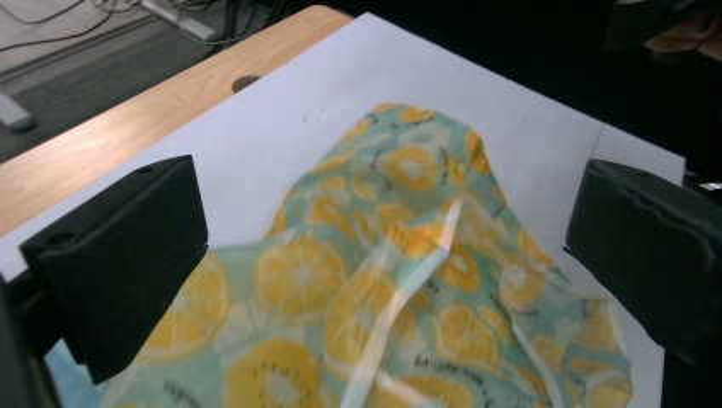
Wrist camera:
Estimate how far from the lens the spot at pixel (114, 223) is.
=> 61 millimeters
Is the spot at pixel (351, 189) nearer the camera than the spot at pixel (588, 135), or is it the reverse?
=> the spot at pixel (351, 189)
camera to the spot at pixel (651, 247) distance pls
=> 66 millimeters
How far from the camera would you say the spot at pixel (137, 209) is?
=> 66 millimeters
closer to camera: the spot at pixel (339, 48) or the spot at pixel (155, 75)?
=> the spot at pixel (339, 48)
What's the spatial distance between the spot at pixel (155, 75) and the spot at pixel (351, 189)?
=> 1399 millimeters
